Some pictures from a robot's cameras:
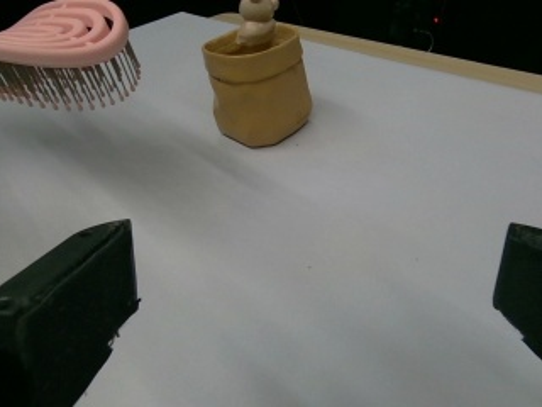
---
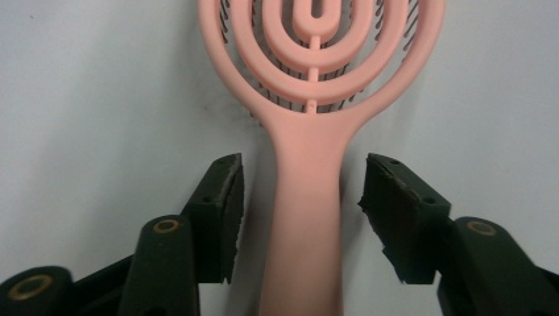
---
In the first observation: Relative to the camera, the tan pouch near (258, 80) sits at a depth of 0.267 meters.
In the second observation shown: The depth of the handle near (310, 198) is 0.089 meters.
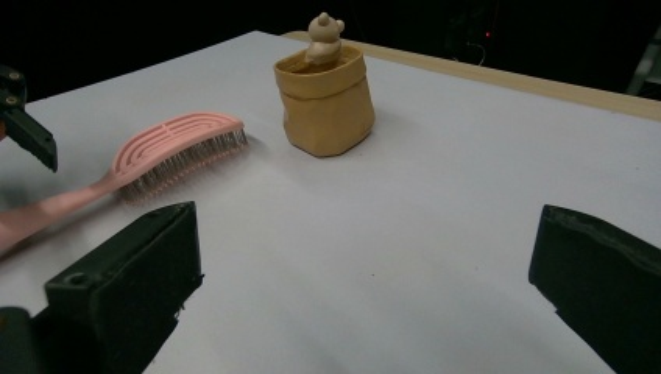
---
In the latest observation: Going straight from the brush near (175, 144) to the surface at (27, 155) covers 0.218 meters.
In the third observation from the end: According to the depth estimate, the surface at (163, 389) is 0.168 meters from the camera.
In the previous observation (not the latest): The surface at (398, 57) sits 0.126 meters from the camera.
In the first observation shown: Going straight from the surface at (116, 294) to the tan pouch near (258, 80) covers 0.220 meters.
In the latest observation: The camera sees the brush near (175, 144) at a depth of 0.279 meters.
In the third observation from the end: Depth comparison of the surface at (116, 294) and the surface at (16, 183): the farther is the surface at (16, 183).
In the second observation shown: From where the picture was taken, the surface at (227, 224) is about 0.074 meters away.
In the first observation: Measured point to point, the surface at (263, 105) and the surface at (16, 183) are 0.213 meters apart.
